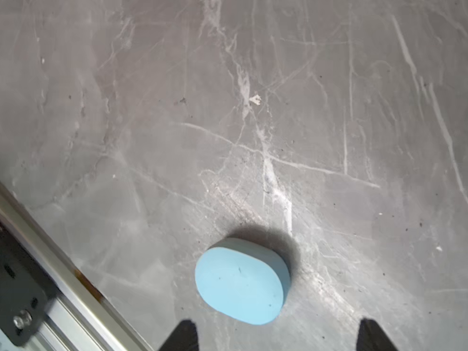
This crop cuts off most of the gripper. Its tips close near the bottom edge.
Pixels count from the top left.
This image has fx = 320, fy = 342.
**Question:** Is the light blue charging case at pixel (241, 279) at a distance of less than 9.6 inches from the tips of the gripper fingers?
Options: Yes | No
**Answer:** Yes

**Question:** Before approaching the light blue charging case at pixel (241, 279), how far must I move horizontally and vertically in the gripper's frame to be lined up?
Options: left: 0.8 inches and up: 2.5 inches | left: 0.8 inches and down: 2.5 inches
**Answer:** left: 0.8 inches and down: 2.5 inches

